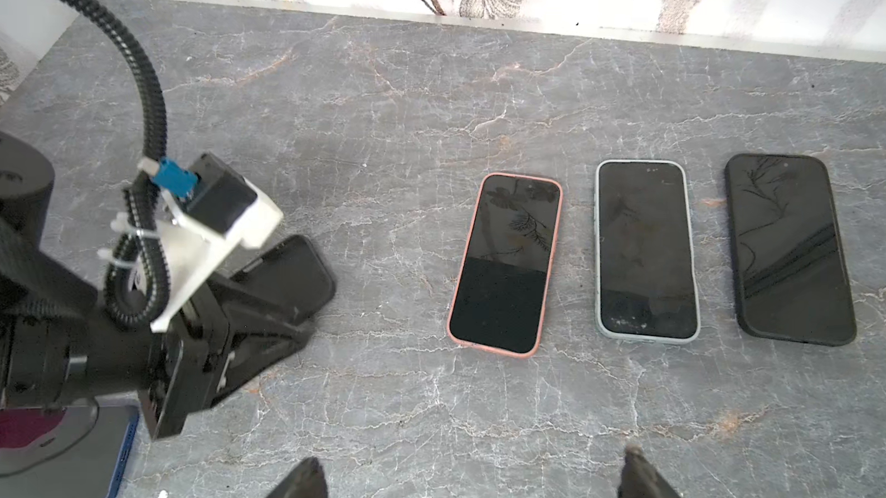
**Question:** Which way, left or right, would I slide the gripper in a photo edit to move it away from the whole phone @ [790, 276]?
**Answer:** left

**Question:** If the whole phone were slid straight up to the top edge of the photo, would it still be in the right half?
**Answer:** yes

